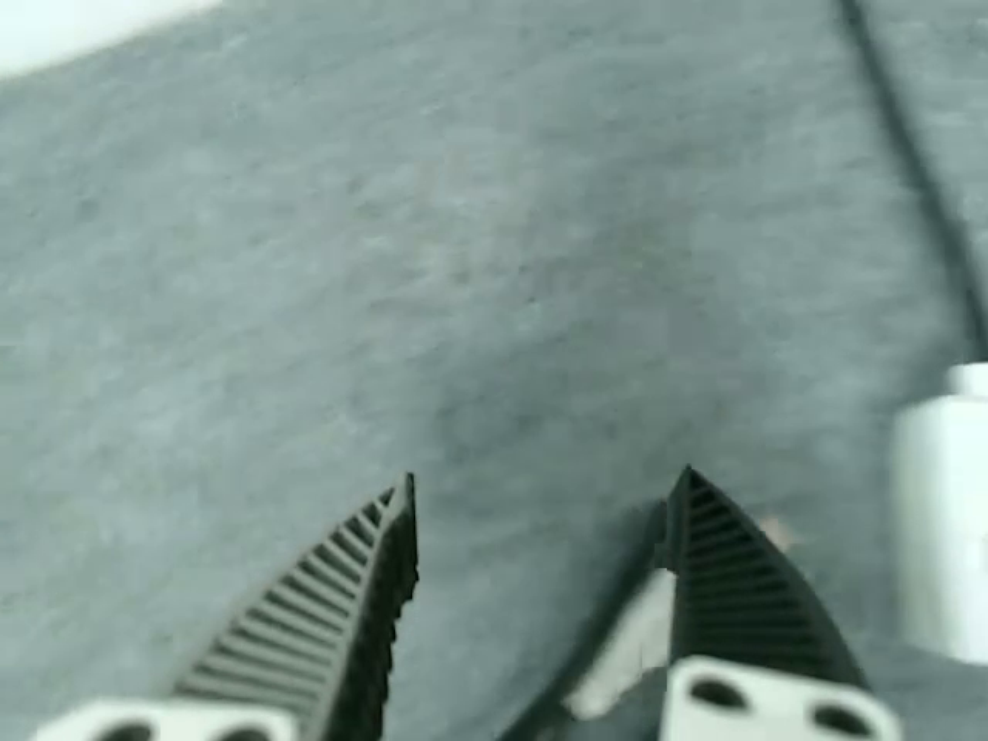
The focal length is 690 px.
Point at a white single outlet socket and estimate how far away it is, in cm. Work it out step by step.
Pixel: (942, 525)
Edges: (938, 395), (938, 653)
Size in pixels = 653 - 395 = 258 px
True size ≈ 4.9 cm
Distance = focal length * true size / size in pixels = 690 * 4.9 / 258 = 13.1 cm
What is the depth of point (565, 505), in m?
0.157
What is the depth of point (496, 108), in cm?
18.6
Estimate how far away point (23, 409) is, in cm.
17.8
